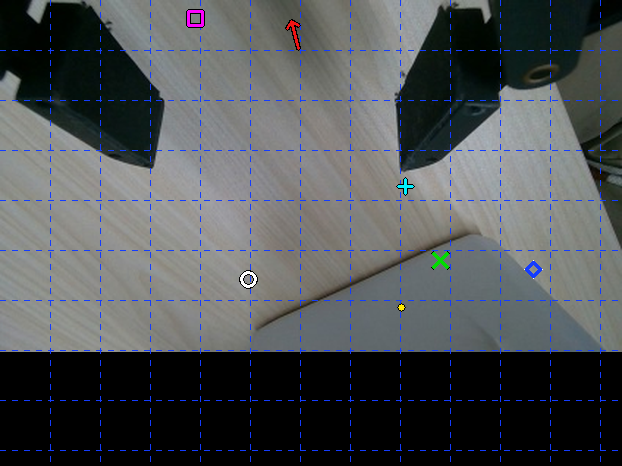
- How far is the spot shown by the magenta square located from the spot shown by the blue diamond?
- 0.224 meters
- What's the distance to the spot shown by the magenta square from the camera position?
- 0.135 meters
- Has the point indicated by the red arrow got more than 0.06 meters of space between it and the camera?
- Yes
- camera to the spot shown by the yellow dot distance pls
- 0.152 meters
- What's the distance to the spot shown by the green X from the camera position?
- 0.163 meters
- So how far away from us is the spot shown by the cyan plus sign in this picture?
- 0.165 meters
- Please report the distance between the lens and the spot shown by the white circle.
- 0.189 meters
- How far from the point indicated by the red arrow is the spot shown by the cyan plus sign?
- 0.097 meters
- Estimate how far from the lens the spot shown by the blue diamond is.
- 0.187 meters
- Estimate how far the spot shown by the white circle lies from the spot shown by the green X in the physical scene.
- 0.109 meters
